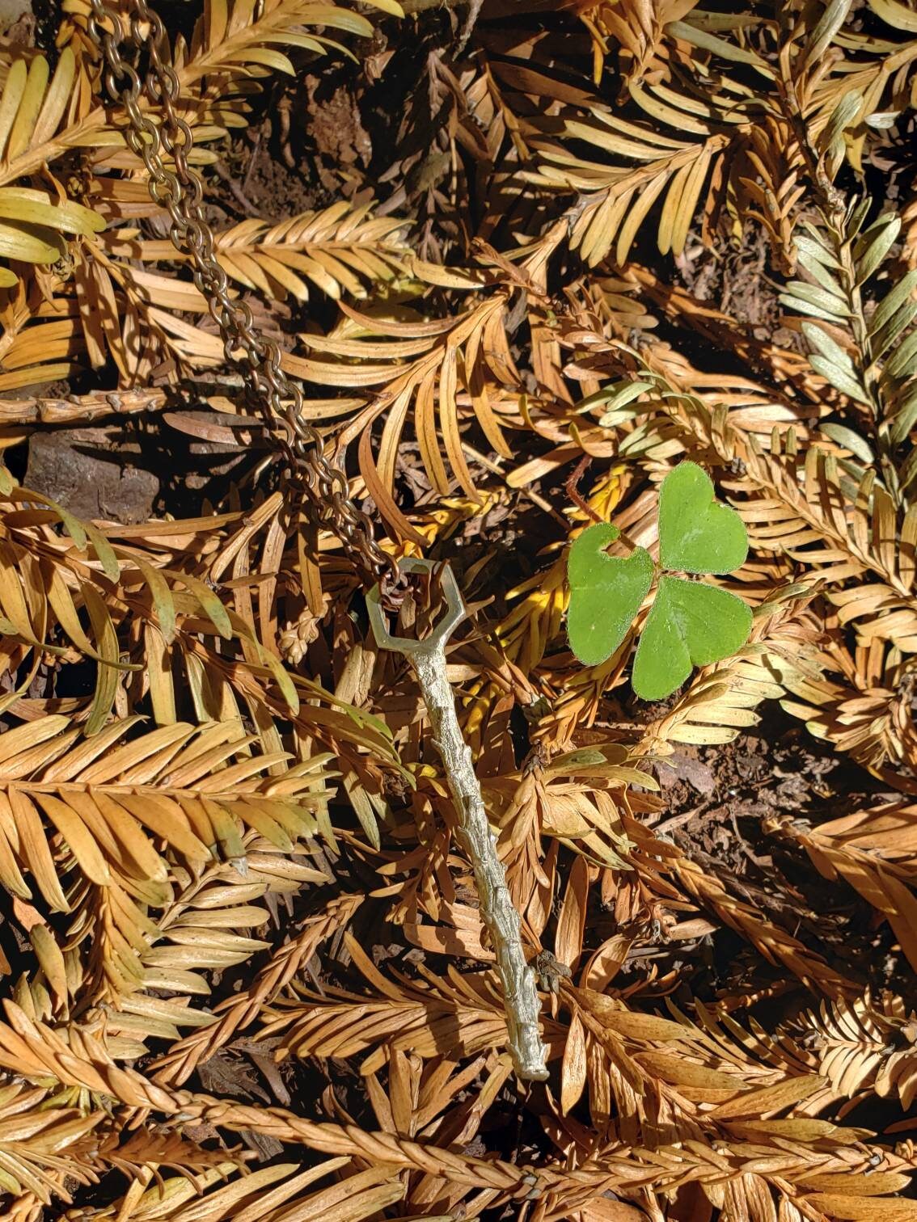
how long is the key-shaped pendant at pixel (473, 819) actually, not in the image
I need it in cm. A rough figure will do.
~7 cm
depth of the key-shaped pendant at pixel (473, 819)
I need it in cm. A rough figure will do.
~16 cm
